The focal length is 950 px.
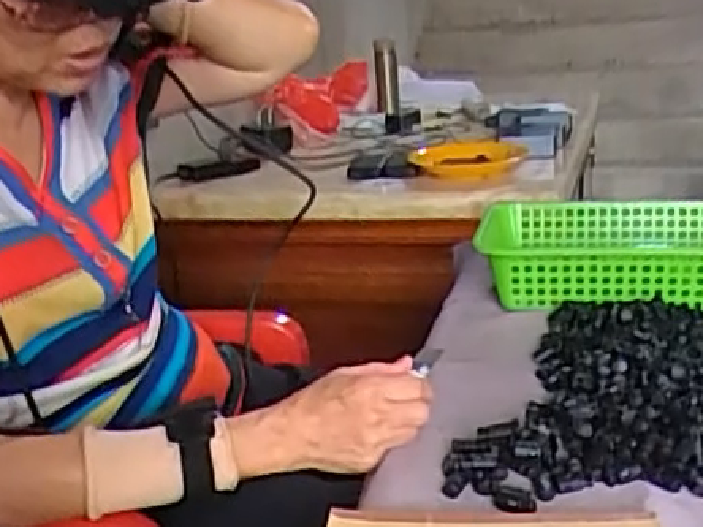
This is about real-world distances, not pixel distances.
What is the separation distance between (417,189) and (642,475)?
1.163 metres

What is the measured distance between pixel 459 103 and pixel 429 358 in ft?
5.186

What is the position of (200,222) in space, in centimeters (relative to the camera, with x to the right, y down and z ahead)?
(-29.7, -8.1, 188.0)

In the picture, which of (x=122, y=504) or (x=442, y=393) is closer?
(x=122, y=504)

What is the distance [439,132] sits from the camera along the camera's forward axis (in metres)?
2.200

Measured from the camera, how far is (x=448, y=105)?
2290 millimetres

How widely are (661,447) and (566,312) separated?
0.292 metres

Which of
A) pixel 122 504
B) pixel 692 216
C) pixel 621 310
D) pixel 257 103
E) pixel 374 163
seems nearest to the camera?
pixel 122 504

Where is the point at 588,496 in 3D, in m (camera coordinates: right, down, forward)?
(0.161, 0.158, 0.633)

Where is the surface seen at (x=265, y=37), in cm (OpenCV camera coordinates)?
(-7.8, -20.6, 87.1)

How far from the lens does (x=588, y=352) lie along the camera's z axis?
80.0cm

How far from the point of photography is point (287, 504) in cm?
71.9

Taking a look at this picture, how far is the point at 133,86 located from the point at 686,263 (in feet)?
1.822

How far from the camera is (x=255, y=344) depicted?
1076 millimetres

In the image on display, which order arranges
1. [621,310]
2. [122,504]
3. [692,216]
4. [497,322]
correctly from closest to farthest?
[122,504] → [621,310] → [497,322] → [692,216]

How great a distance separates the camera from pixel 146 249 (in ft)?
2.742

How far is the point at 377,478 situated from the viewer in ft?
2.260

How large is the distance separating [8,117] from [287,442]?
35.2cm

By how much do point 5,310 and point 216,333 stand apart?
0.383 metres

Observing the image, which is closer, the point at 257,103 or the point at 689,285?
the point at 689,285

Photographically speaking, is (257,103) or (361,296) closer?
(361,296)

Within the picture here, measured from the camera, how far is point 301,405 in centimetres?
71.2

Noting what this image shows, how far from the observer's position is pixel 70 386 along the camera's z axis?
77.4 cm
